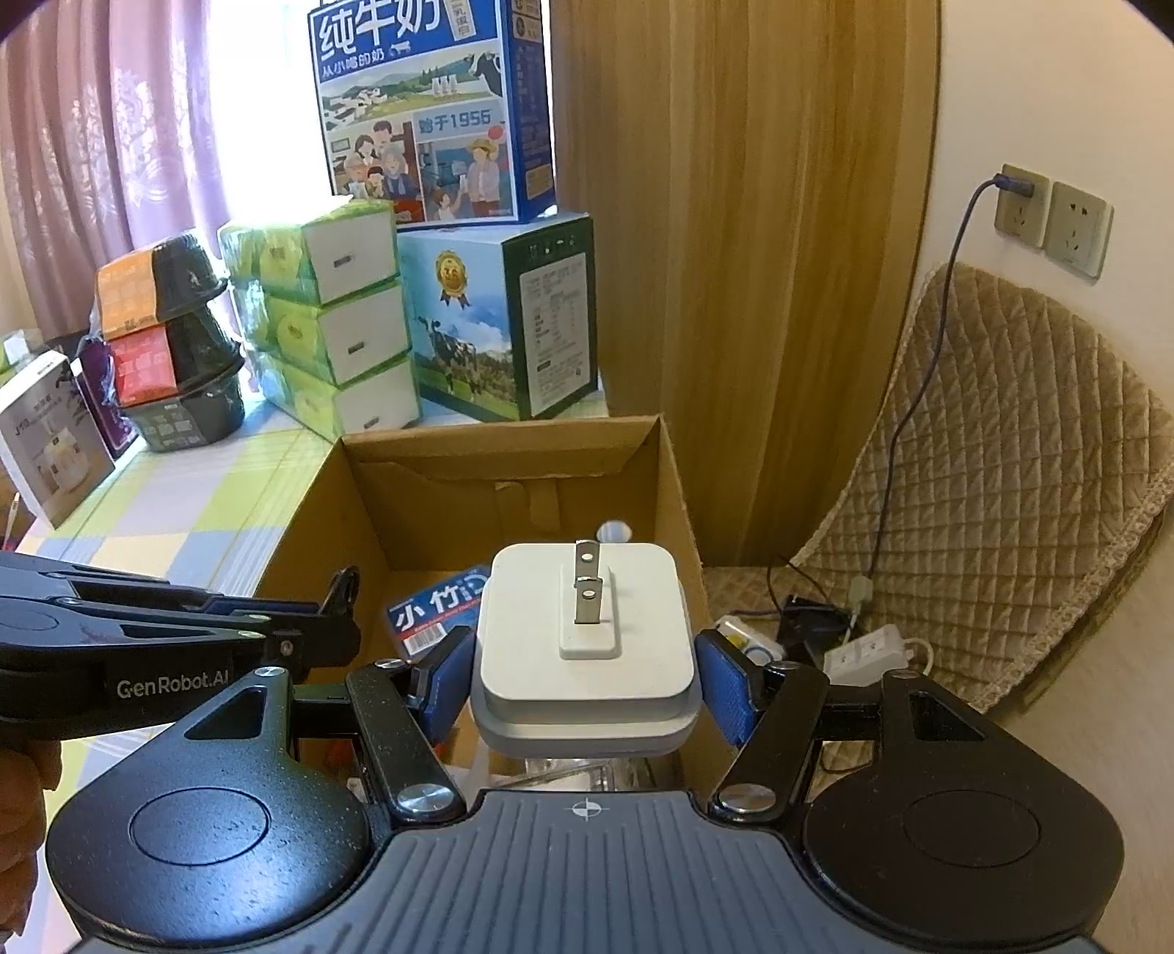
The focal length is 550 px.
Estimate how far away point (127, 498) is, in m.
0.511
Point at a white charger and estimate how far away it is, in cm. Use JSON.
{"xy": [585, 667], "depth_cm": 12.2}
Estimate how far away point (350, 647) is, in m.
0.195
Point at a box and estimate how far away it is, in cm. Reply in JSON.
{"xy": [434, 114], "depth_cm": 40.4}
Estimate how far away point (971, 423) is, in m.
0.507
